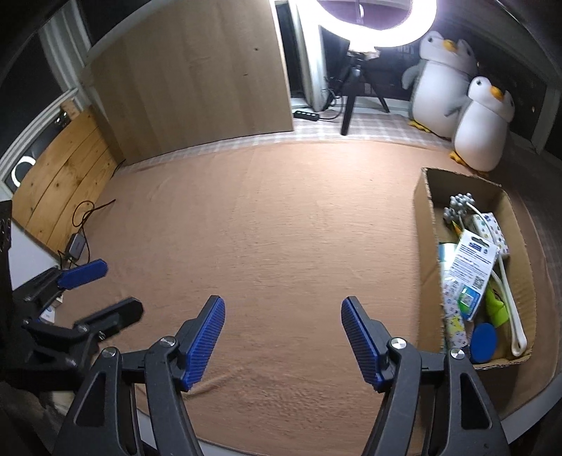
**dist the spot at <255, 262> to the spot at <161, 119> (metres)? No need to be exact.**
It comes to 0.48 m.

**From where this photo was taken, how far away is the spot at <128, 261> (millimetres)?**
Approximately 338 mm.

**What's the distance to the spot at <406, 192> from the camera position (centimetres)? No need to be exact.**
Close to 30 cm.

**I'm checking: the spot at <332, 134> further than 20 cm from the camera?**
yes

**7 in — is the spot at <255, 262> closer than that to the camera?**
no

